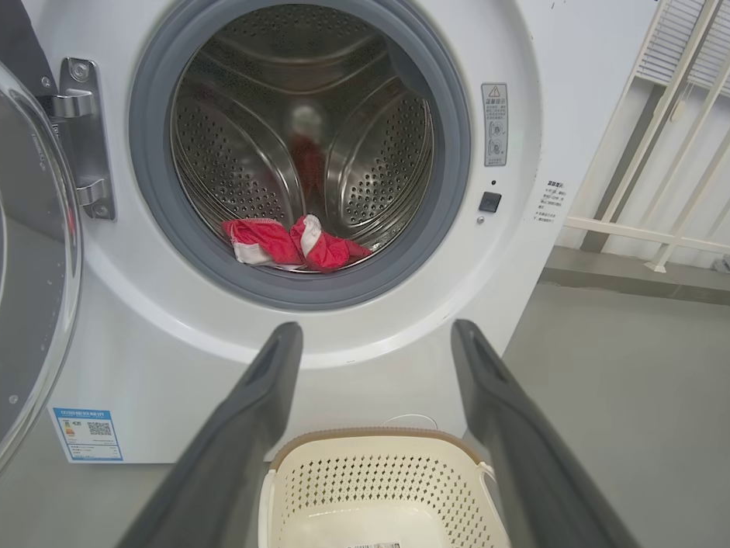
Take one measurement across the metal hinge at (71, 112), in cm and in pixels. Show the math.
Real span ~ 12.5 cm
Edge pixels: (64, 58), (84, 209)
Span in the image = sqrt((84 - 64)**2 + (209 - 58)**2) = 152 px
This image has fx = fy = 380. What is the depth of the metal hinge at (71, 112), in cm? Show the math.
Distance from the camera = focal length * real span / span in the image = 380 * 12.5 / 152 = 31.2 cm
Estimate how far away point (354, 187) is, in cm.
70.6
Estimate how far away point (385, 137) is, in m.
0.66
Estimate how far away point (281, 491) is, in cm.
44.4
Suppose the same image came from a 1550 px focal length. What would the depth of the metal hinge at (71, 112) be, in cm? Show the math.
Distance from the camera = focal length * real span / span in the image = 1550 * 12.5 / 152 = 127.5 cm
